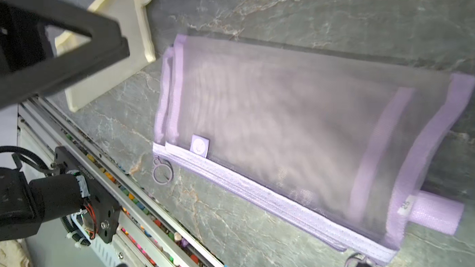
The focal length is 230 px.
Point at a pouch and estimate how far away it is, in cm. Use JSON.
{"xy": [283, 134], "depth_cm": 19.3}
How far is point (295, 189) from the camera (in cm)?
19.3
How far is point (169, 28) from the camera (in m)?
0.25
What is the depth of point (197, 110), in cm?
23.8
